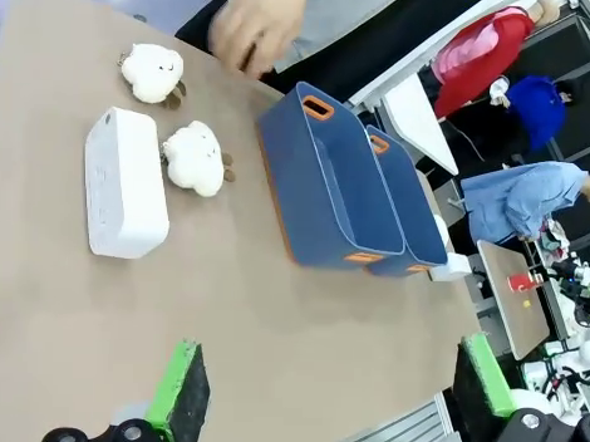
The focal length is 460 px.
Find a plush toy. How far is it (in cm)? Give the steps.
Pixel: (198, 167)
Opposite edges: (175, 133), (217, 191)
Size in pixels = √((217 - 175)² + (191 - 133)²) = 72 px
Real size ≈ 8.4 cm
Depth = focal length · real size / size in pixels = 460 · 8.4 / 72 = 53.7 cm
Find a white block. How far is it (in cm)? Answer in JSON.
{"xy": [126, 199], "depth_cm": 35.4}
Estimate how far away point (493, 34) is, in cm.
236.2
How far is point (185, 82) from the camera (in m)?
0.595
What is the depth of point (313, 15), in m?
0.766
